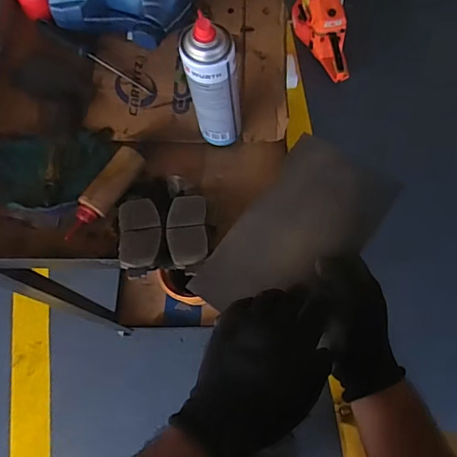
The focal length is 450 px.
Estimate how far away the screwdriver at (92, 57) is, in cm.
74.9
